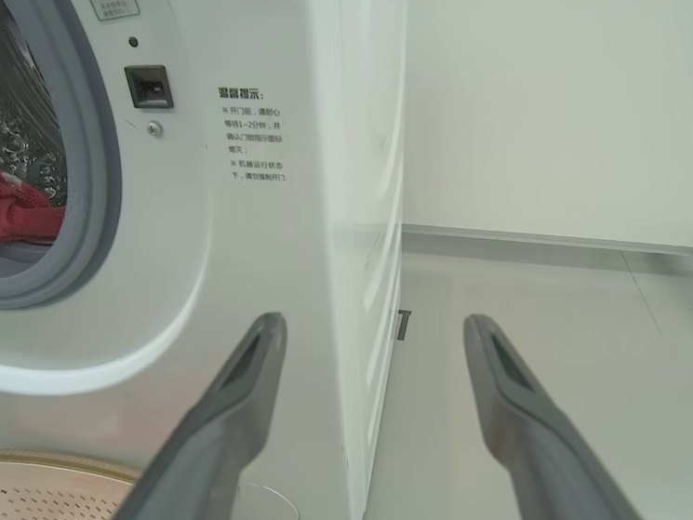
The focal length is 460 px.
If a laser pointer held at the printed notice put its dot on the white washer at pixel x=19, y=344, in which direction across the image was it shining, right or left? left
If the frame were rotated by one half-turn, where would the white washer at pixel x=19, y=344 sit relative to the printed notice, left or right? right
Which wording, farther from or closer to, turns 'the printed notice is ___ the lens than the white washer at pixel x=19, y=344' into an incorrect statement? farther from
